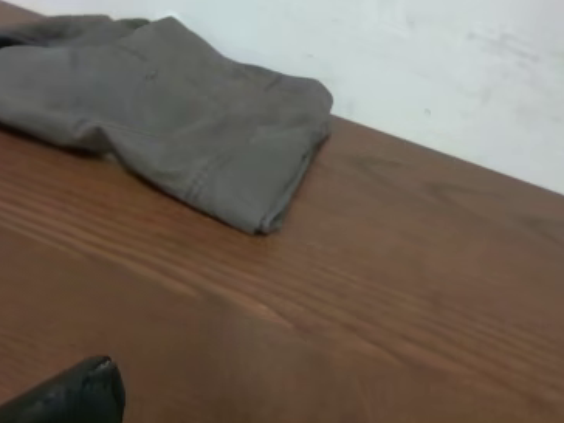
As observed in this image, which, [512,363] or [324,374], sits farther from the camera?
[512,363]

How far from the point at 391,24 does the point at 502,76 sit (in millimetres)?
137

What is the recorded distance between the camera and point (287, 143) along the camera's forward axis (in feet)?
1.404

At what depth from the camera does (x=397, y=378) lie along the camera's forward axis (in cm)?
30.5

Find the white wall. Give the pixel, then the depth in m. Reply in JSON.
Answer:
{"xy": [558, 31], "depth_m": 0.486}

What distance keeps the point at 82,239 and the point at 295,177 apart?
161mm

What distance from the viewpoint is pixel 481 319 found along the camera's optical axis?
364 mm

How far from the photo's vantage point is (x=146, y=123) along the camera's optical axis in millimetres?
430

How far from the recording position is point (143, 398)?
266mm

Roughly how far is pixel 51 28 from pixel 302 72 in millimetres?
257

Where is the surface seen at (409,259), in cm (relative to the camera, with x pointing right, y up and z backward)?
(10.6, -4.0, -40.7)

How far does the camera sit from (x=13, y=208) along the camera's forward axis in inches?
14.29

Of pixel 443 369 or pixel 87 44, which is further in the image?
pixel 87 44

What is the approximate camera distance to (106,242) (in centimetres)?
35.4

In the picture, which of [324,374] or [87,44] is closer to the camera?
[324,374]

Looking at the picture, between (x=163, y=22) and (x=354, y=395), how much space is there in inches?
17.23

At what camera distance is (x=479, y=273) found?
411 millimetres

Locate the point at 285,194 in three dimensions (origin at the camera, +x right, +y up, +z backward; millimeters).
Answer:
(5, 13, -399)
